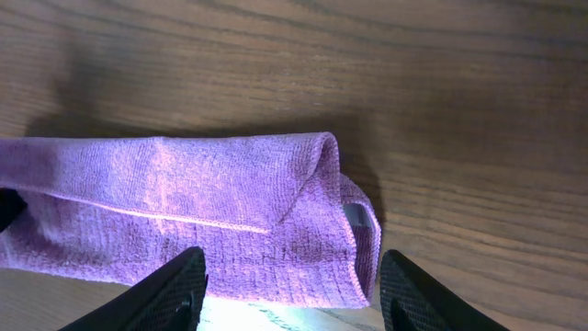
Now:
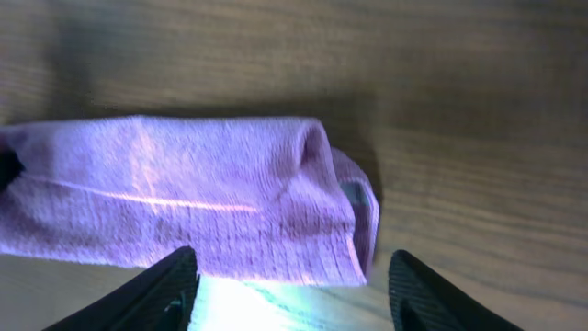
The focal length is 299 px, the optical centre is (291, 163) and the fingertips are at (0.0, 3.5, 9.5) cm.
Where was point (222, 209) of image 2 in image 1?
[229, 229]
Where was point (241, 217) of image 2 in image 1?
[245, 239]
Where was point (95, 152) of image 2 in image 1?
[112, 167]
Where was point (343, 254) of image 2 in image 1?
[345, 281]
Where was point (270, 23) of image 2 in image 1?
[276, 50]
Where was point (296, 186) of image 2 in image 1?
[300, 209]
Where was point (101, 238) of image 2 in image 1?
[108, 256]
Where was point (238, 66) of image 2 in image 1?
[244, 91]
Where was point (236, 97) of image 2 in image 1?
[242, 121]
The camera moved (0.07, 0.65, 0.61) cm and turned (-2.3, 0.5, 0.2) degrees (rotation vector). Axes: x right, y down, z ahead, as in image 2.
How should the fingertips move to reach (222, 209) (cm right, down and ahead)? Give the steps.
Match in image 1: (229, 229)
Lens distortion: small
With the camera's turn undone = (229, 229) rotated by (2.3, -0.5, -0.2) degrees = (227, 217)
Parallax in y = 217 - 209 = 8 px, too small to triangulate
Depth ~ 19.0 cm
Right of the camera = (x - centre x) * depth / focal length = (222 - 291) * 19.0 / 299 = -4.4 cm
Down from the camera = (y - centre y) * depth / focal length = (209 - 163) * 19.0 / 299 = 2.9 cm
Offset = (right, down, depth) - fingertips = (-4.4, 2.9, 19.0) - (0.0, 3.5, 9.5) = (-4.4, -0.6, 9.5) cm
Between the fingers? no
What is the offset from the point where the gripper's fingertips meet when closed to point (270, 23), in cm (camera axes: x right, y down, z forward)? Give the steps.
Match in image 1: (276, 50)
Lens distortion: small
With the camera's turn undone = (276, 50) rotated by (2.3, -0.5, -0.2) degrees = (273, 36)
Parallax in y = 36 - 23 = 13 px
Pixels from centre = 36 - 163 = -127 px
Depth = (focal length * move down - pixels from centre * move ahead) / parallax = (299 * 0.65 - (-127) * 0.61) / 13 = (194.35 - (-77.47)) / 13 = 271.82 / 13 = 20.9 cm
Right of the camera = (x - centre x) * depth / focal length = (270 - 291) * 20.9 / 299 = -1.5 cm
Down from the camera = (y - centre y) * depth / focal length = (23 - 163) * 20.9 / 299 = -9.8 cm
Offset = (right, down, depth) - fingertips = (-1.5, -9.8, 20.9) - (0.0, 3.5, 9.5) = (-1.5, -13.3, 11.4) cm
Between the fingers? no
